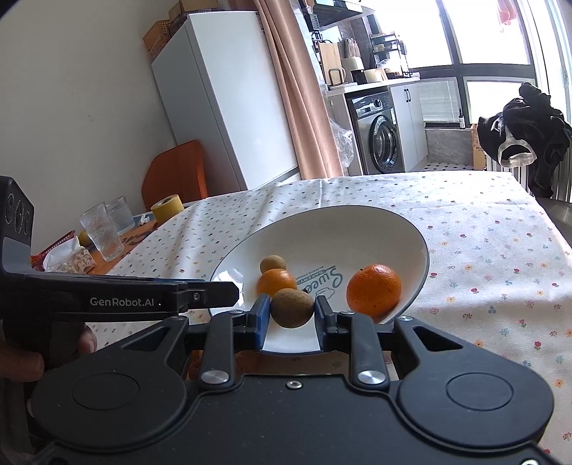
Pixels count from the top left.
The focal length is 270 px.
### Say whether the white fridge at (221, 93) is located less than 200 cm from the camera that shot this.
Yes

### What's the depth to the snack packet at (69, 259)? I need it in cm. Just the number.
47.1

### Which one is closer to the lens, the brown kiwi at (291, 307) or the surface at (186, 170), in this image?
brown kiwi at (291, 307)

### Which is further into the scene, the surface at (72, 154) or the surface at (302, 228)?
surface at (72, 154)

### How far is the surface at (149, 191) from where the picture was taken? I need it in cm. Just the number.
127.7

